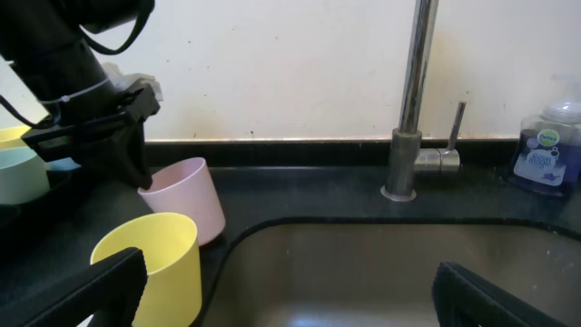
Query: If the camera image is displayed rotated a half-turn, which side, right or left, would the yellow cup at (162, 232) be on relative to the faucet at (412, 159)?
Result: Right
Query: Suppose you stand behind the camera facing the same way. Which shoulder, left or right, is the yellow cup at (162, 232) farther from?
Result: Right
Query: With fake shallow focus locked on the nearest part of the scene, which of the faucet at (412, 159) or the yellow cup at (162, 232) would look softer?
Result: The faucet
Query: First claim: the yellow cup at (162, 232) is not nearer the camera than the faucet at (412, 159). Second claim: the faucet at (412, 159) is not nearer the camera than the yellow cup at (162, 232). Which is mistaken, the first claim or the second claim?
Result: The first claim
